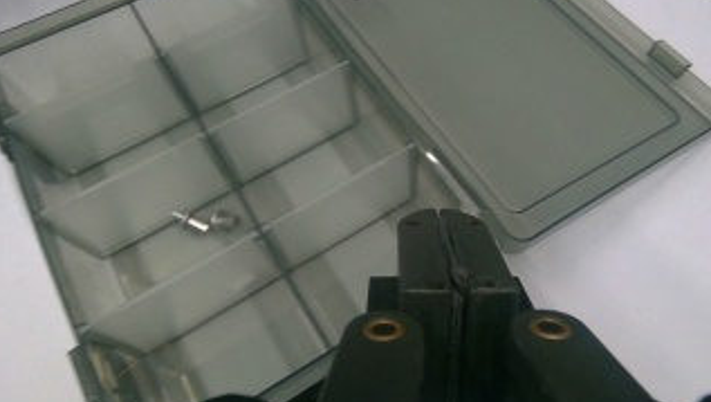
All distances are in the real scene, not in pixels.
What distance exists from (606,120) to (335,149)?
0.130 m

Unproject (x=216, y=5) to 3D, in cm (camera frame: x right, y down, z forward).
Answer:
(-7.0, -9.9, 25.6)

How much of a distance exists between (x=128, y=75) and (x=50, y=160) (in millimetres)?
53

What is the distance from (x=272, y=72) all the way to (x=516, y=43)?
127mm

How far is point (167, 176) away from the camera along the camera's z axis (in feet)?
0.641

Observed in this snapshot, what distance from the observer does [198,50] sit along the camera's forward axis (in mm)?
219

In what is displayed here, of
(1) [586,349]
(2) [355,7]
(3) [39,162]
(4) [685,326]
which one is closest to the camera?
(1) [586,349]

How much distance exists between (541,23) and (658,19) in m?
0.062

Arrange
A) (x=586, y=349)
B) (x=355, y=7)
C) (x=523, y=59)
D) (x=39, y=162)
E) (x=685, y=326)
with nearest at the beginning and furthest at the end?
(x=586, y=349), (x=685, y=326), (x=39, y=162), (x=523, y=59), (x=355, y=7)

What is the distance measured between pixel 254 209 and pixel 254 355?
0.063 m

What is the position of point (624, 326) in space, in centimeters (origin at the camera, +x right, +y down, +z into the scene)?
(10.6, 4.9, 18.1)

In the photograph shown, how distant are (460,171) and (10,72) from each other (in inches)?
8.05

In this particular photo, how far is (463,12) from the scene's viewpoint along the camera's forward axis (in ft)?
0.868

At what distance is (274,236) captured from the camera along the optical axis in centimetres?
17.5

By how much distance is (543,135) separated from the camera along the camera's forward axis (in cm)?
22.4

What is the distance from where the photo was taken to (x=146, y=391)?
0.588ft

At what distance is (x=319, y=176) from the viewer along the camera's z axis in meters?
0.224

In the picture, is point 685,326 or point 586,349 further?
point 685,326

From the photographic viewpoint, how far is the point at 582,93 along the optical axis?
0.767ft

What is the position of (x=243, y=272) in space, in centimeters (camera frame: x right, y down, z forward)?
(-4.1, 2.7, 18.3)

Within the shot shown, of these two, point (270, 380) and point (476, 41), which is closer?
point (270, 380)

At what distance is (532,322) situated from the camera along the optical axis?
7.0 cm

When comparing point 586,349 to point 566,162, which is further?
point 566,162
